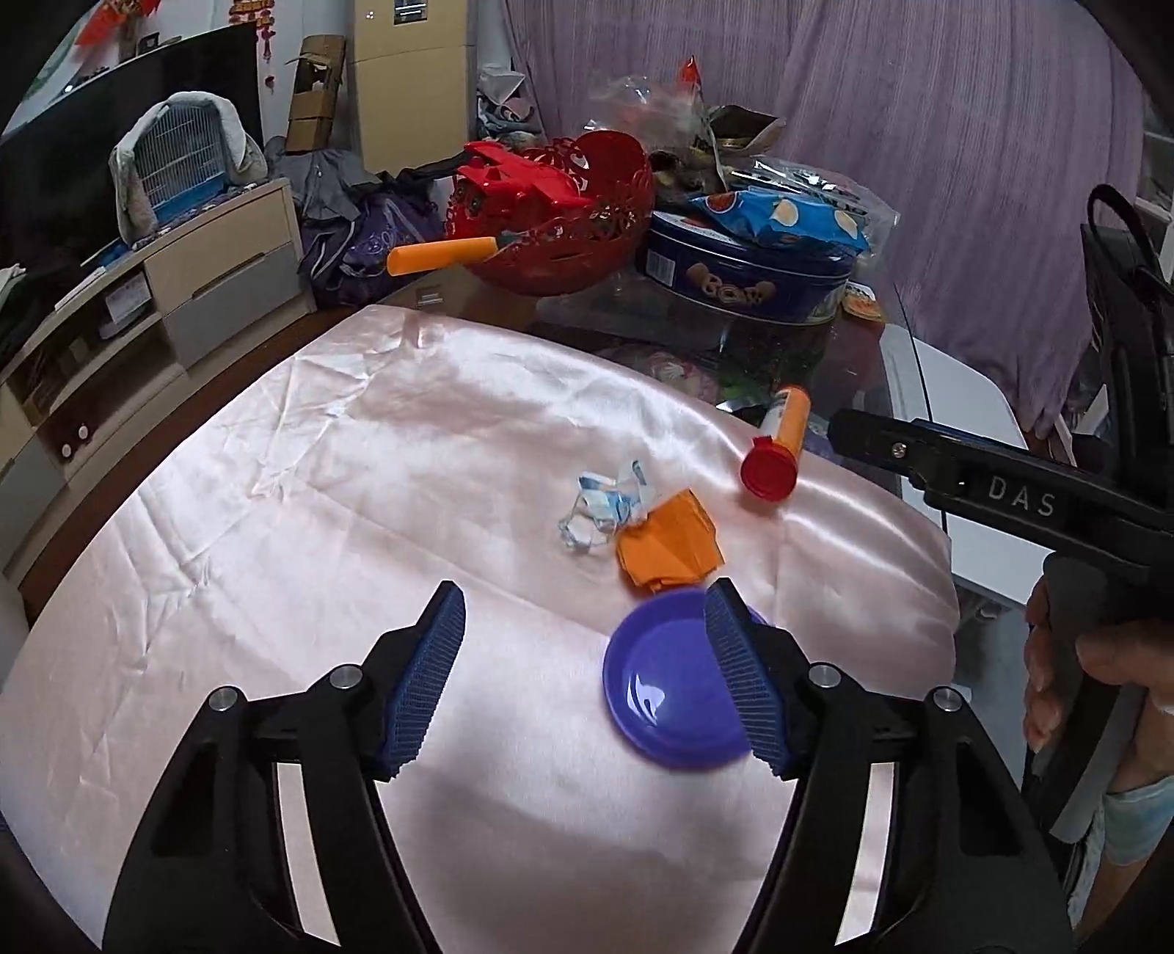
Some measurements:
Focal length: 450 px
Prompt: Which horizontal direction should the red cap near (x=774, y=459) be moved so that it is in the centre of the image, not off to one side?
(A) right (B) left
Response: (B)

Prompt: For the folded orange paper near (x=668, y=547) to end up at the pink satin cloth near (x=330, y=528), does it shift right or left?
(A) right (B) left
Response: (B)

Prompt: Measured from the camera's view, what's the offset of the crumpled blue-and-white wrapper near (x=605, y=505) from the red cap near (x=774, y=459) in left/right, up/down and forward/back?
(A) left 8.5 centimeters; up 2.4 centimeters; forward 1.9 centimeters (B) right 8.5 centimeters; down 2.4 centimeters; forward 1.9 centimeters (C) left 8.5 centimeters; down 2.4 centimeters; forward 1.9 centimeters (D) right 8.5 centimeters; up 2.4 centimeters; forward 1.9 centimeters
Response: (C)

